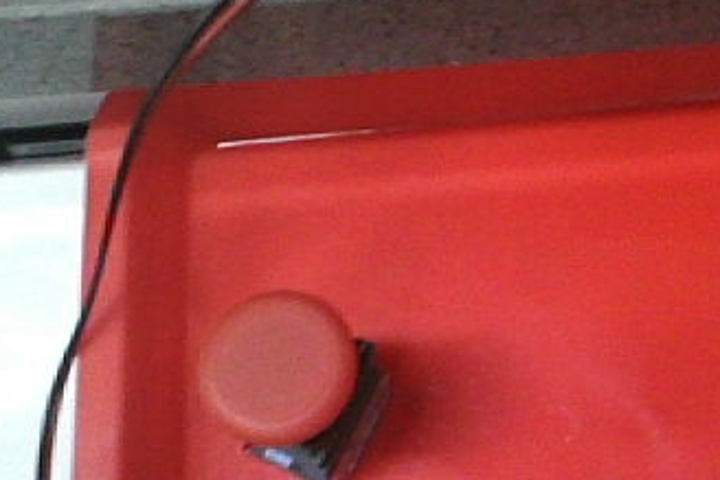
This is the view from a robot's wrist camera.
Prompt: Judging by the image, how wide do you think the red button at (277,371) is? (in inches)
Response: roughly 1.5 inches

